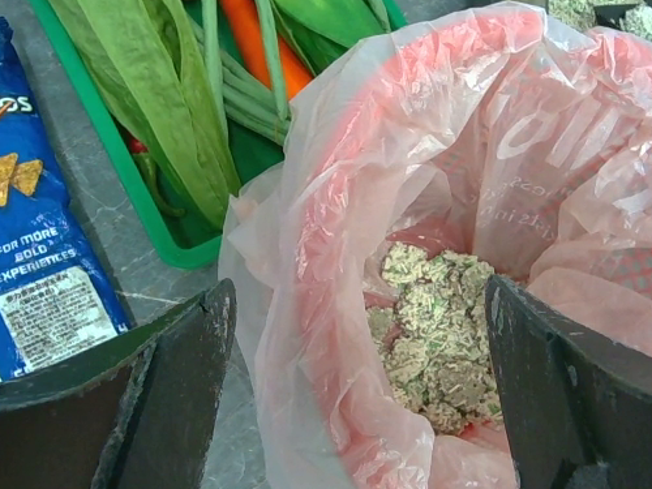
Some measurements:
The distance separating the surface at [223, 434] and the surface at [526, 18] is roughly 31 cm.
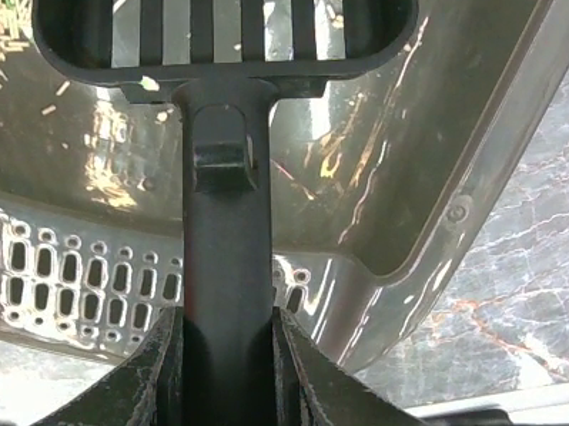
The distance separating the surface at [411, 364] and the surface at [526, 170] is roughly 13 cm.
